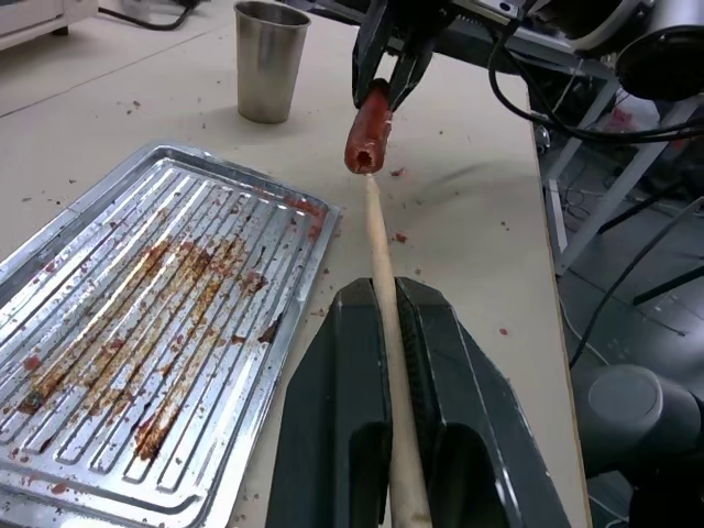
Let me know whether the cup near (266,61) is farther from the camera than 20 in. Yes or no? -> no
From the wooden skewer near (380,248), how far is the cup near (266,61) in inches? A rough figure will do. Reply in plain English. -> The distance of the wooden skewer near (380,248) from the cup near (266,61) is about 12 in.
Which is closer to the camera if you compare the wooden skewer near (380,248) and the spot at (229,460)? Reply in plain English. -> Depth-wise, of the wooden skewer near (380,248) and the spot at (229,460), the nearer is the wooden skewer near (380,248).
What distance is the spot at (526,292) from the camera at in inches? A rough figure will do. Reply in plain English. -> In camera coordinates, the spot at (526,292) has a depth of 12 in.
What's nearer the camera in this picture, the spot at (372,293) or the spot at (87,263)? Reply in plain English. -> In the comparison between the spot at (372,293) and the spot at (87,263), the closer to the camera is the spot at (372,293).
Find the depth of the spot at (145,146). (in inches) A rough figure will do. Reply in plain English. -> The camera's distance to the spot at (145,146) comes out to 12 in.
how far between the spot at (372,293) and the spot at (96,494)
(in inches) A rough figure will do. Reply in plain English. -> The spot at (96,494) lies at a distance from the spot at (372,293) of about 6 in.
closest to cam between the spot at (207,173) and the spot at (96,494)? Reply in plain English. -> Comparing the spot at (207,173) with the spot at (96,494), the nearer to the camera is the spot at (96,494).
